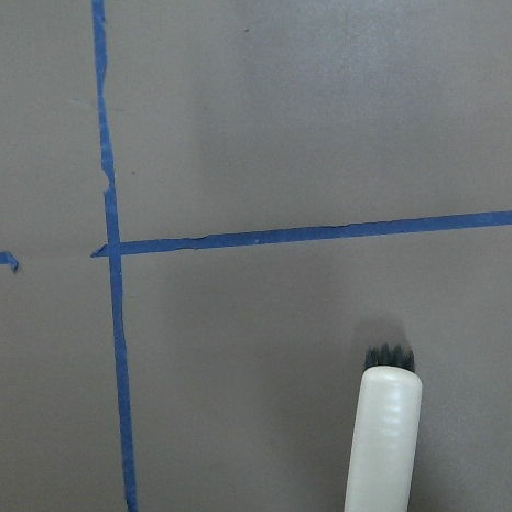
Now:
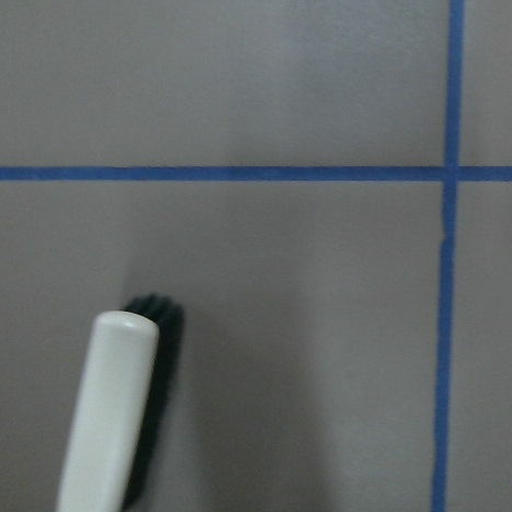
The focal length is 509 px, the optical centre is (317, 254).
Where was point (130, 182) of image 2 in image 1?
[348, 239]
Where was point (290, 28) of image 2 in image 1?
[492, 80]
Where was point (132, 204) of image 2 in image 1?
[352, 259]
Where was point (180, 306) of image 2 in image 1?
[406, 353]
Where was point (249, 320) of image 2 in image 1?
[475, 362]
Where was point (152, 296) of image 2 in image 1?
[378, 346]
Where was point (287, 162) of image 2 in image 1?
[501, 207]
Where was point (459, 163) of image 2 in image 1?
out of view
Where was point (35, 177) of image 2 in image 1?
[255, 242]
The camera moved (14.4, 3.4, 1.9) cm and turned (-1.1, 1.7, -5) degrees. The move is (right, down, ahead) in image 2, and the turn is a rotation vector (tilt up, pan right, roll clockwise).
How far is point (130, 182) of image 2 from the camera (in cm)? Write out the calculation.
In image 1: (348, 239)
Lens distortion: small
Without the rotation = (348, 239) rotated by (1.1, -1.7, 5) degrees = (335, 231)
Shift in x = 335 − 130 = 205 px
Pixels from centre = 335 − 317 = 18 px
Depth = (focal length × move right − pixels from centre × move ahead) ÷ shift = (509 × 14.4 − 18 × 1.9) ÷ 205 = (7329.6 − 34.2) ÷ 205 = 7295.4 ÷ 205 = 35.6 cm
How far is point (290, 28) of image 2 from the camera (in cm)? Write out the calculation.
In image 1: (492, 80)
Lens distortion: small
Without the rotation = (492, 80) rotated by (1.1, -1.7, 5) degrees = (491, 86)
Shift in x = 491 − 290 = 201 px
Pixels from centre = 491 − 317 = 174 px
Depth = (focal length × move right − pixels from centre × move ahead) ÷ shift = (509 × 14.4 − 174 × 1.9) ÷ 201 = (7329.6 − 330.6) ÷ 201 = 6999 ÷ 201 = 34.8 cm
